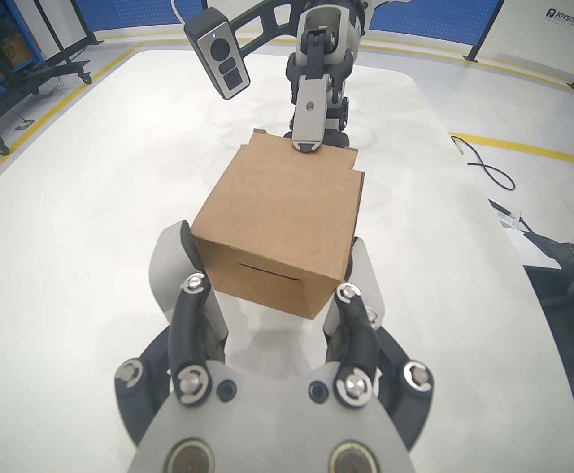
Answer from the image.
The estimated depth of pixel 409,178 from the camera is 0.258 meters.
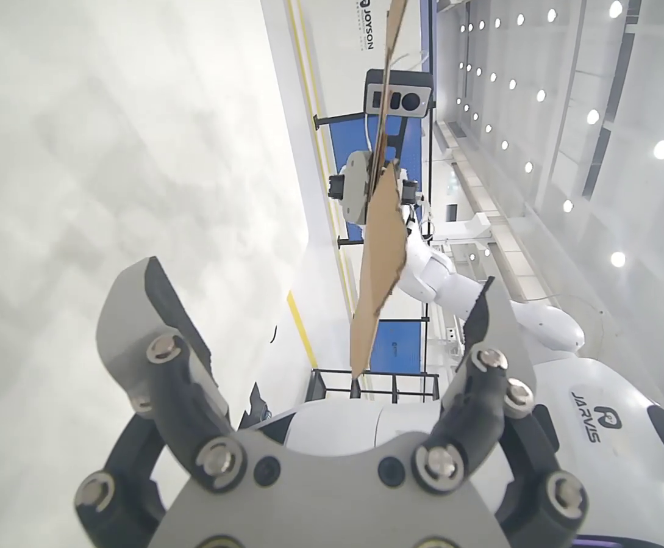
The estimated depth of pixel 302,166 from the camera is 2.617 meters.
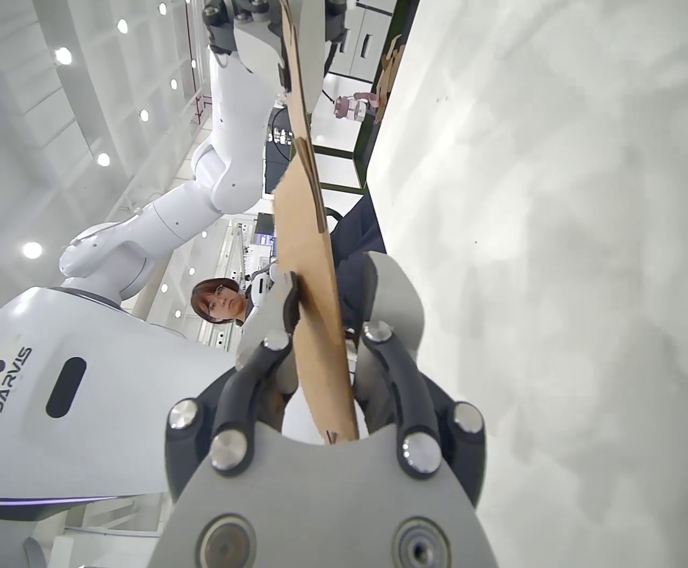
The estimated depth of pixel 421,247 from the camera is 0.371 meters.
